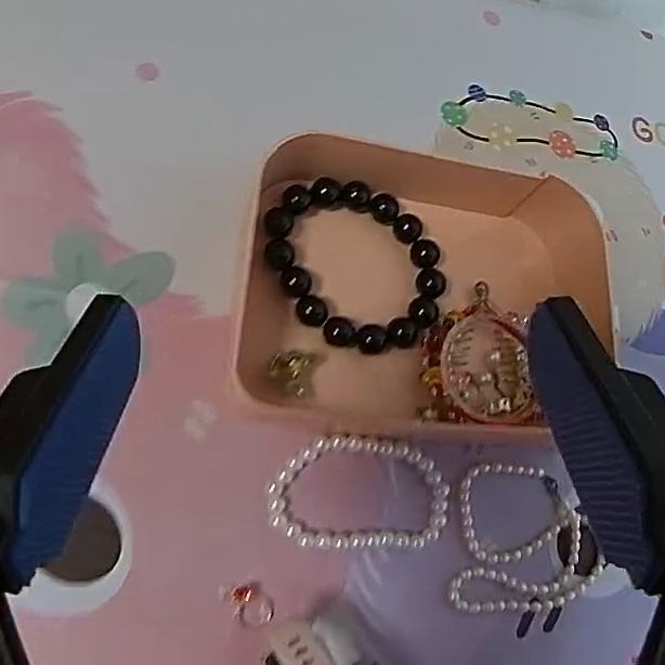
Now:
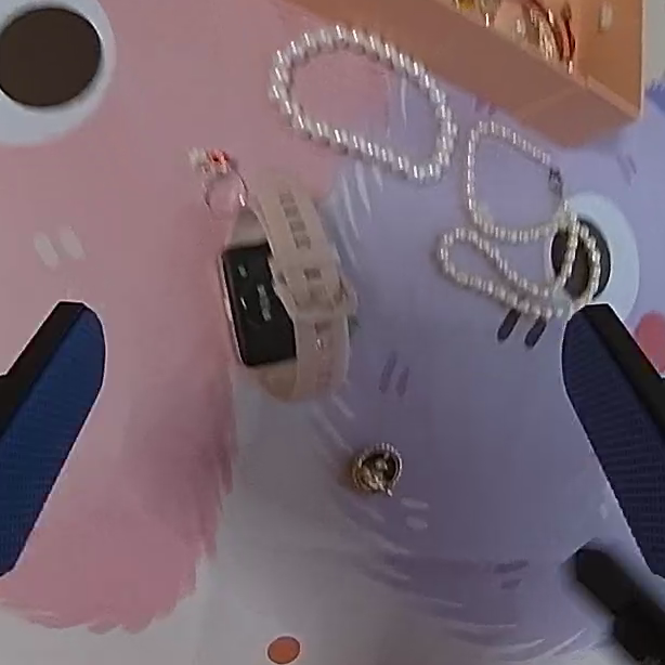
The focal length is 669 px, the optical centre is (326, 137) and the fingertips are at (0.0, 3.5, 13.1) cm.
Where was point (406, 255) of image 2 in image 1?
[422, 607]
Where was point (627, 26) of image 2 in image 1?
[598, 316]
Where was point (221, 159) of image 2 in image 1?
[245, 591]
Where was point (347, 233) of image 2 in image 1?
[366, 609]
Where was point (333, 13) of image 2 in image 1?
[312, 426]
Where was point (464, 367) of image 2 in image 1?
out of view
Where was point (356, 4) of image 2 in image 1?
[332, 415]
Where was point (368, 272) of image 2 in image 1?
[392, 631]
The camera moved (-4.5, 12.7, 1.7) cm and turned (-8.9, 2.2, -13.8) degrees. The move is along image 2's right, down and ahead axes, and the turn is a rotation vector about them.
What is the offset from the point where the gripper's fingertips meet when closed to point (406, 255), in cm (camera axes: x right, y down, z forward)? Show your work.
Match in image 1: (422, 607)
Lens distortion: too large to triangulate
Depth ≈ 25.8 cm
Right of the camera = (x − centre x) × depth ÷ focal length = (406 − 326) × 25.8 ÷ 669 = 3.1 cm
Down from the camera = (y − centre y) × depth ÷ focal length = (255 − 137) × 25.8 ÷ 669 = 4.6 cm
Offset = (right, down, depth) − fingertips = (3.1, 4.6, 25.8) − (0.0, 3.5, 13.1) = (3.1, 1.1, 12.7) cm
Would closing now pinch that exact spot? no
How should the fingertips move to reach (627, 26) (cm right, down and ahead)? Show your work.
Match in image 1: (598, 316)
Lens distortion: too large to triangulate
Depth ≈ 29.8 cm
Right of the camera ≈ 14.6 cm
Down from the camera ≈ -5.4 cm
Offset = (right, down, depth) − fingertips = (14.6, -5.4, 29.8) − (0.0, 3.5, 13.1) = (14.6, -8.9, 16.7) cm
Would closing now pinch that exact spot? no
